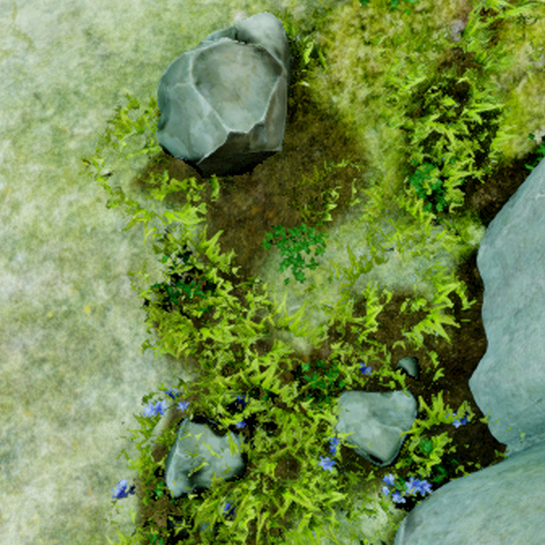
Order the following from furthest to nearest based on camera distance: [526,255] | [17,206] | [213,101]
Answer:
1. [17,206]
2. [526,255]
3. [213,101]

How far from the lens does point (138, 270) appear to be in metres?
4.53

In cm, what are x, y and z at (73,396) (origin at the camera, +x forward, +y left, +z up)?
(439, 165, -100)

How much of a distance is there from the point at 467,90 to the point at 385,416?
3061 millimetres

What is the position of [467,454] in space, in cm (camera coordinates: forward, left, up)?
(429, -155, -142)

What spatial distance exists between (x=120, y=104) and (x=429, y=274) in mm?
3206

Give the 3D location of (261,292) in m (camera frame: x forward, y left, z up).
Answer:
(4.72, 0.10, -0.16)

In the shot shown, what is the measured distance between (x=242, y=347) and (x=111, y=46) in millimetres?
3058

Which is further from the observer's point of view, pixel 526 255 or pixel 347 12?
pixel 347 12

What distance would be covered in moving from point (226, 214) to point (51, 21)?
254 centimetres

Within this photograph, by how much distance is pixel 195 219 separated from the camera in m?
4.44

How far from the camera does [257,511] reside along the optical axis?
414 cm

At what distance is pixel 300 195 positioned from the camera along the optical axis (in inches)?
188

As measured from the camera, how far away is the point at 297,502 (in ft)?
13.5

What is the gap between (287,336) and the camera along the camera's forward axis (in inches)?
185

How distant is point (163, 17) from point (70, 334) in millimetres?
3046

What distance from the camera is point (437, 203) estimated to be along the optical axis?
4812 mm

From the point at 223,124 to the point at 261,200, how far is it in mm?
1122

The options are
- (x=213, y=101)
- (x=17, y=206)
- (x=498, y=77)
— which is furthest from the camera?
(x=498, y=77)

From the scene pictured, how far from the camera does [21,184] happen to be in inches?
176

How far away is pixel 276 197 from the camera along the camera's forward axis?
4741 mm

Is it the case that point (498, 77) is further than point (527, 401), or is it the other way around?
point (498, 77)

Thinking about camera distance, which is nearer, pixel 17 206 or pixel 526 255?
pixel 526 255
